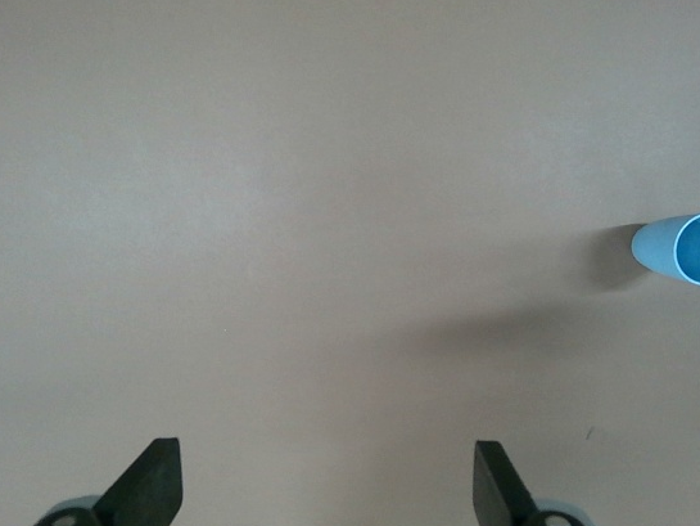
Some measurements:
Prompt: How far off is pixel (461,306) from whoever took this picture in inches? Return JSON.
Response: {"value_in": 24.6}

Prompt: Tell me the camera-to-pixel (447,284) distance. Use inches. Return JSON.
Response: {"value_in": 24.6}

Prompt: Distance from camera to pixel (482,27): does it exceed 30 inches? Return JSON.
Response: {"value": false}

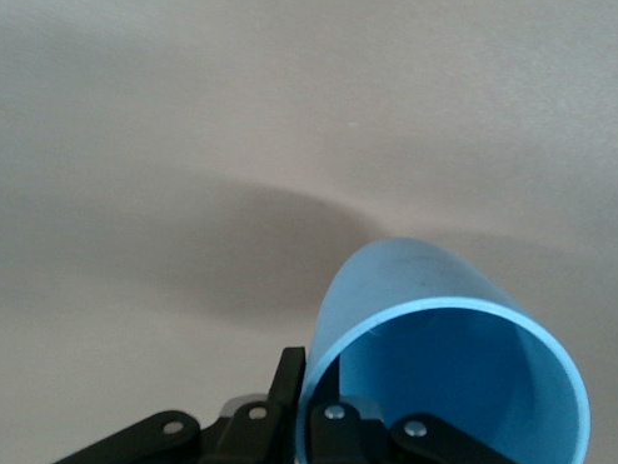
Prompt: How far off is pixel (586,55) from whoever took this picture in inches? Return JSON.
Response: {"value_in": 8.5}

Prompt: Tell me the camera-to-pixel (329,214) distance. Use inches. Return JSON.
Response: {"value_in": 9.5}

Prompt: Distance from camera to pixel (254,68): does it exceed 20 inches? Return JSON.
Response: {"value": false}

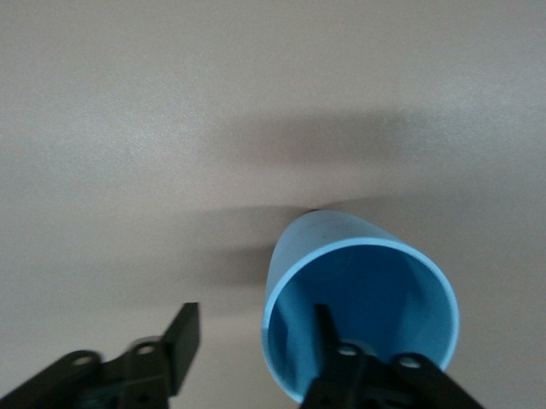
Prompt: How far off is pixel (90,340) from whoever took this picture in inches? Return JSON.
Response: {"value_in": 9.1}

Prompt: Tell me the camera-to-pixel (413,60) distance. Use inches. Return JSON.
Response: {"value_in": 7.9}

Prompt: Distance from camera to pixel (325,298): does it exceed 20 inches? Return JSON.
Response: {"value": false}

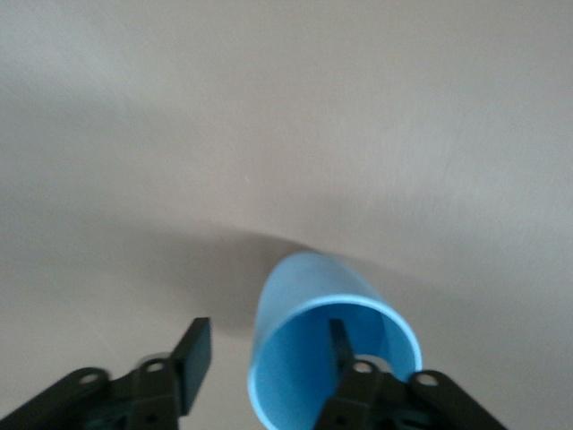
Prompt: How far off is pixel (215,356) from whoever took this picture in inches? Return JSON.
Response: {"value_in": 9.8}

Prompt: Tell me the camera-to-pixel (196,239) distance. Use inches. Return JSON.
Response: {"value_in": 9.1}

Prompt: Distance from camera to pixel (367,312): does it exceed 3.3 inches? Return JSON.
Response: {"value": true}

